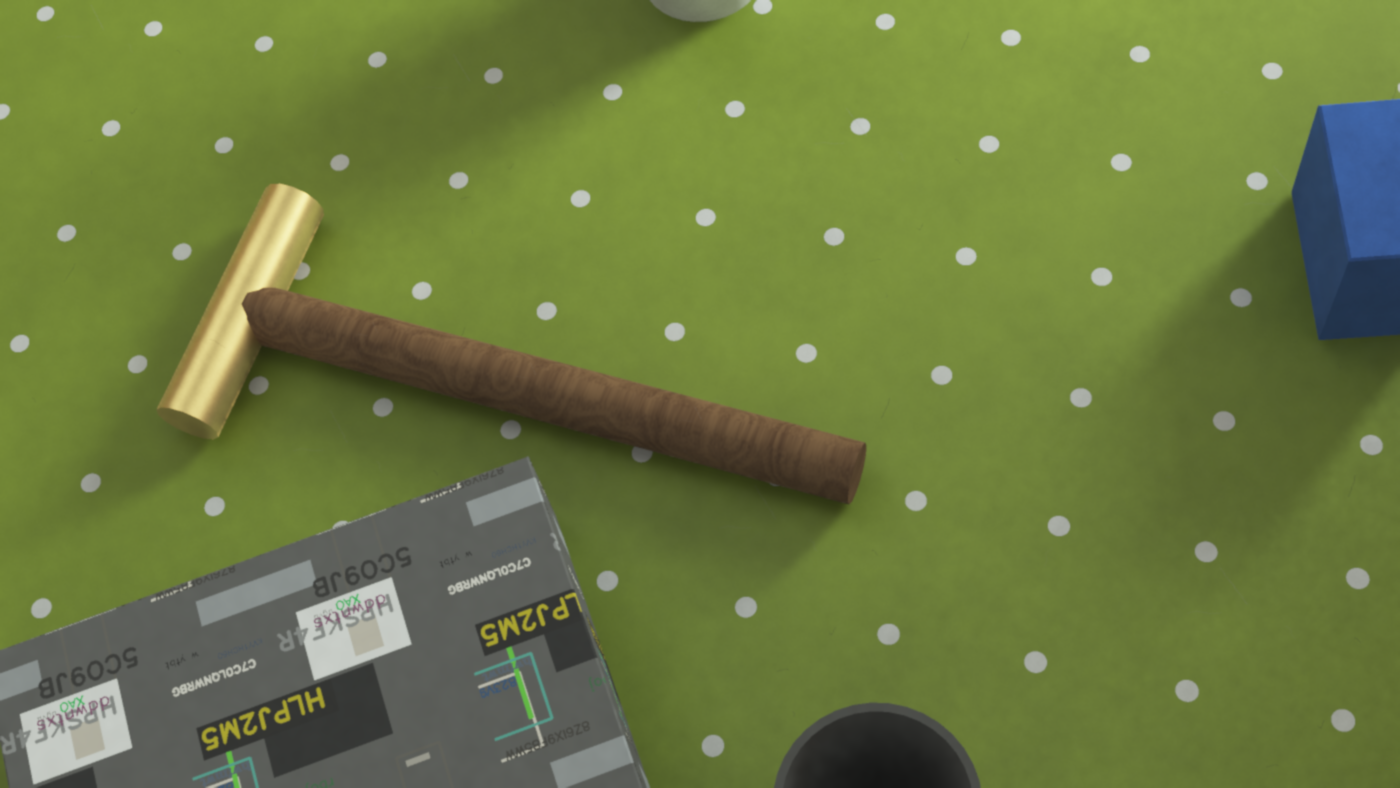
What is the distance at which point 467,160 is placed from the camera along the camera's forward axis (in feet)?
2.809

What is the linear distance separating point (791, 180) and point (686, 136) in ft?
0.171

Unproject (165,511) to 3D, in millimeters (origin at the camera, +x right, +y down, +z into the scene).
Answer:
(-219, 48, 797)

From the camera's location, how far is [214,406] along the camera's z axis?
0.793 metres

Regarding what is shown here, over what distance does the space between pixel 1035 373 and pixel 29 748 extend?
0.407 meters

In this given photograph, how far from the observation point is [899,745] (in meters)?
0.661

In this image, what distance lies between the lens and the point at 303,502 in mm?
792

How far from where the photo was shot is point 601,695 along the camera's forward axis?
67.9cm

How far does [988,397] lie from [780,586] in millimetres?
114

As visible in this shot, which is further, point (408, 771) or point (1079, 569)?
point (1079, 569)

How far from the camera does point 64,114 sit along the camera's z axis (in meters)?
0.891

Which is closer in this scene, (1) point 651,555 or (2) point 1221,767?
(2) point 1221,767

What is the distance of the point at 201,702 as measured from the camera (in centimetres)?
69.4

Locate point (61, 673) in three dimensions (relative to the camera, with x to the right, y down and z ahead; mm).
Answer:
(-231, 101, 705)

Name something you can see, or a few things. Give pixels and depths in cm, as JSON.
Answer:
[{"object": "hammer", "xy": [467, 370], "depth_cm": 78.2}]

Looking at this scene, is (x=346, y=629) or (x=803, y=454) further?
(x=803, y=454)

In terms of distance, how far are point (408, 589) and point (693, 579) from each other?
0.382ft

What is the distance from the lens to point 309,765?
2.230 feet
